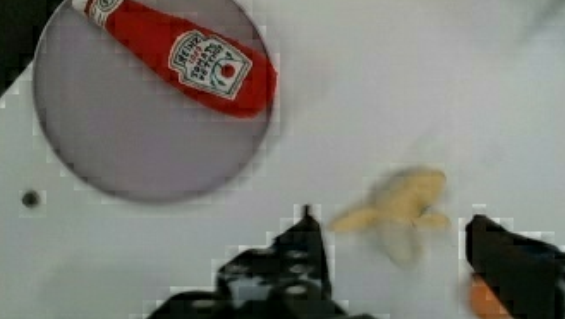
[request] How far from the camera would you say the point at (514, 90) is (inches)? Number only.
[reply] 22.2
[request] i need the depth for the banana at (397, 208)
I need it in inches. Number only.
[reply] 22.2
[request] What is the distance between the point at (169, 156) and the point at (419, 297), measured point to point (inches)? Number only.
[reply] 12.0
